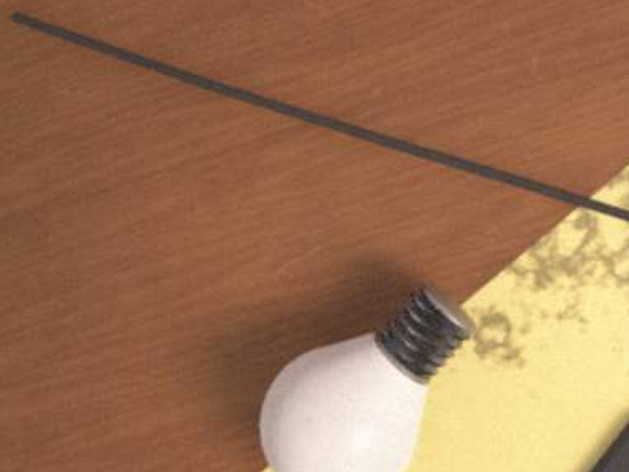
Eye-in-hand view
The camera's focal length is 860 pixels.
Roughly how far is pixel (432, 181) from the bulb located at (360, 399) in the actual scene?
8.7 centimeters
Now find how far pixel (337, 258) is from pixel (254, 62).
8.1 centimeters
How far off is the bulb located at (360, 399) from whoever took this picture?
27.8 centimeters
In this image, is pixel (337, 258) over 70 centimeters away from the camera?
No
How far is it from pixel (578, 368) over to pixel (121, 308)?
17.9 centimeters
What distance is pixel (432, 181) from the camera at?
31.5 centimeters
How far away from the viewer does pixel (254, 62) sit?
32.6 centimeters
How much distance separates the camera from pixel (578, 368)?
30.9 centimeters
